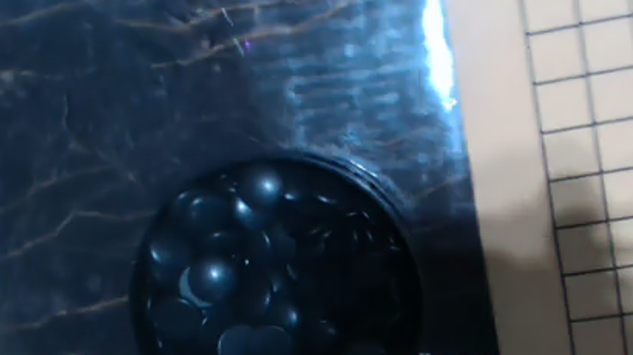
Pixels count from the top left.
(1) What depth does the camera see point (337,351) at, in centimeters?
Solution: 30.2 centimeters
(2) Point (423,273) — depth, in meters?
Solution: 0.339 meters
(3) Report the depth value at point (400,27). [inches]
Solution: 13.2 inches
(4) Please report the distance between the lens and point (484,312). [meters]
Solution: 0.337 meters
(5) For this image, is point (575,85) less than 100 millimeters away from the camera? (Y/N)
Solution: N
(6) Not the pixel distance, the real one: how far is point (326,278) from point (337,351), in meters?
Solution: 0.033 meters
